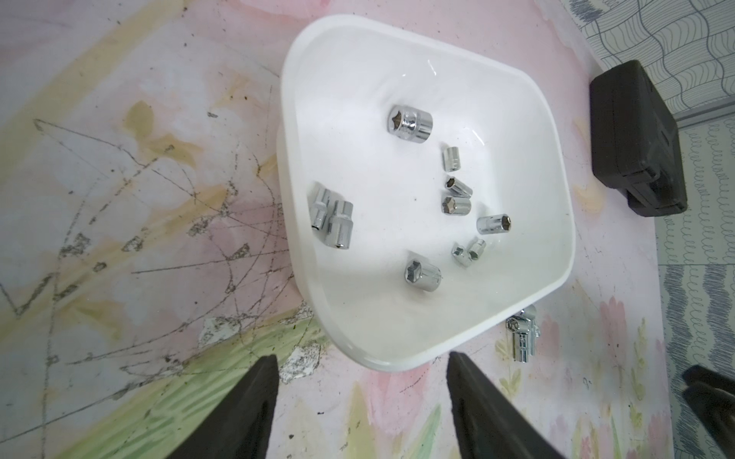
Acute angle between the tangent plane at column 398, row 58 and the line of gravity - 4°
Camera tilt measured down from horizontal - 59°
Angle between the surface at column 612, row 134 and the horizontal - 90°
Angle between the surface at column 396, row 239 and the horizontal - 1°
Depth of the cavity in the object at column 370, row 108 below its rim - 0.061 meters
